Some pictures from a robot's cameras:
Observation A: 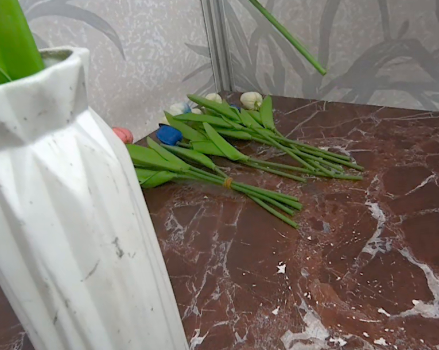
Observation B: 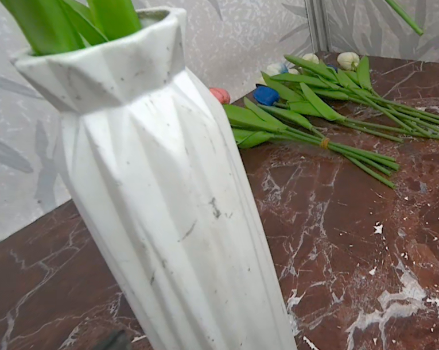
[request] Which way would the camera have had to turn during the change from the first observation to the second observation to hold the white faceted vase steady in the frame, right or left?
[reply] right
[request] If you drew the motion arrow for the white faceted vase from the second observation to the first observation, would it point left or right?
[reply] left
